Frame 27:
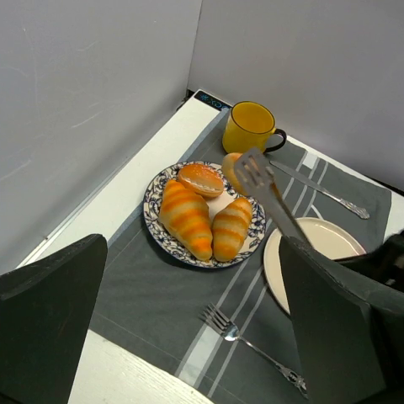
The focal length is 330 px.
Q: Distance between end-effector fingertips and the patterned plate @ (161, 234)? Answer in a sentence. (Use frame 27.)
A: Distance from the claw tips to the patterned plate @ (161, 234) is estimated at 39.0 cm.
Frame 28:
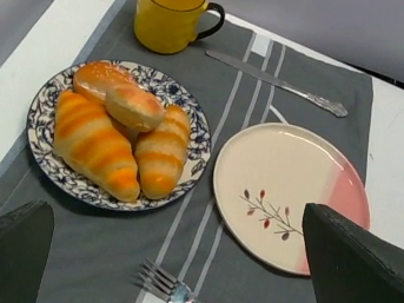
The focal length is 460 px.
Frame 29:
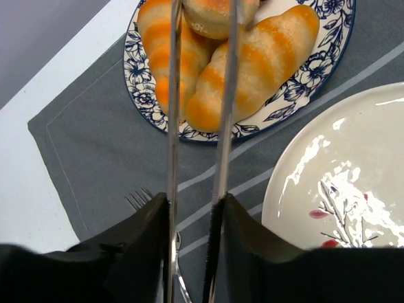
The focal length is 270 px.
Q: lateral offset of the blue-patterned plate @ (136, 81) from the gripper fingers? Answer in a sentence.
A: Compared with the fingertips, the blue-patterned plate @ (136, 81) sits off to the side by 6.6 cm left.
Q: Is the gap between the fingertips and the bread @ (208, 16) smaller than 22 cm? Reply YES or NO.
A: YES.
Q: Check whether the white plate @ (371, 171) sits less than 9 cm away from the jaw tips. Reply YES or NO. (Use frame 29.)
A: NO.
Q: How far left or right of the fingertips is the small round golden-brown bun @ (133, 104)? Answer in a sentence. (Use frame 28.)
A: Relative to the jaws, the side-to-side position of the small round golden-brown bun @ (133, 104) is 5.9 cm left.
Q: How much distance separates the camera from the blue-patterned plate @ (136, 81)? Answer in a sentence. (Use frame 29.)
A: The blue-patterned plate @ (136, 81) lies at roughly 27.4 cm from the camera.
